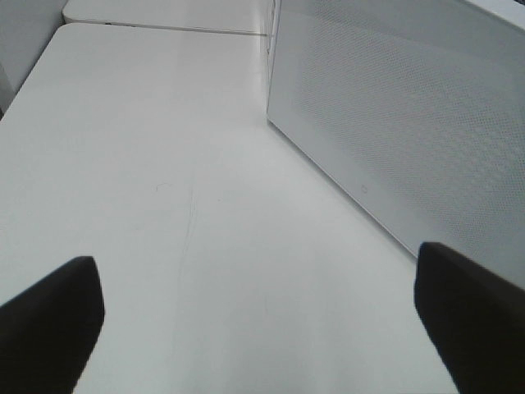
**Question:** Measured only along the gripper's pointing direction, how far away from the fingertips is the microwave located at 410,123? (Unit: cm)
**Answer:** 24 centimetres

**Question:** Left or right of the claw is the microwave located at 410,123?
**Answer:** right

